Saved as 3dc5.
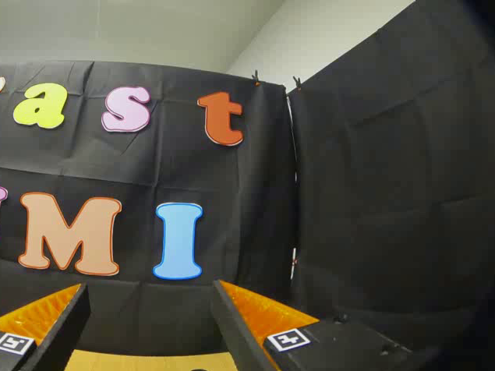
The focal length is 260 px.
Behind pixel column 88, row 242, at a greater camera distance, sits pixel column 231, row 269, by 20.8 cm.
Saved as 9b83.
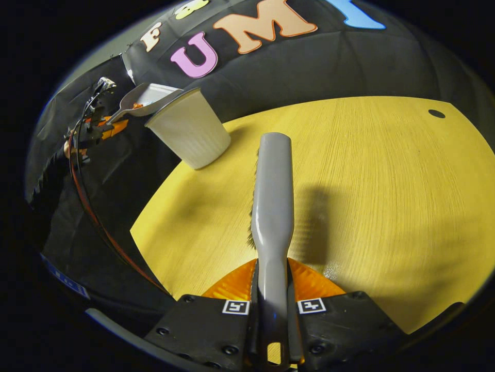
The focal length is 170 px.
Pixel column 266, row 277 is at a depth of 9.2 cm.
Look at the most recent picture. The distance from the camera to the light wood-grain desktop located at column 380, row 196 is 14.7 cm.
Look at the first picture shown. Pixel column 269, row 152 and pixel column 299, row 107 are 41.1 cm apart.
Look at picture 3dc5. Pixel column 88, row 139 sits 86.9 cm from the camera.
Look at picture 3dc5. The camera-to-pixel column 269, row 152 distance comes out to 120.9 cm.
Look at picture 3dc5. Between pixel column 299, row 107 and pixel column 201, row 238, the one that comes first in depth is pixel column 201, row 238.
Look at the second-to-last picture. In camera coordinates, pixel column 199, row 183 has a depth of 101.9 cm.
